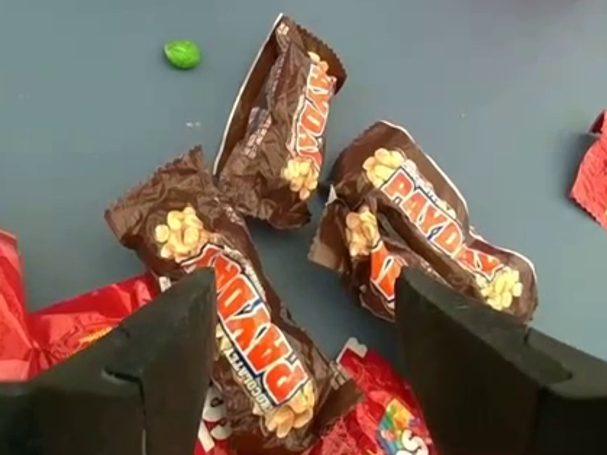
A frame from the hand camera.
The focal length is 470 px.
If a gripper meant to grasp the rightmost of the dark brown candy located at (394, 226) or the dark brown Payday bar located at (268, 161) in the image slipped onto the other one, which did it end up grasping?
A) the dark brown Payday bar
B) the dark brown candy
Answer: A
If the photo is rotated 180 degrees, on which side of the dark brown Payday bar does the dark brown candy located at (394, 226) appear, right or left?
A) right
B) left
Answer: B
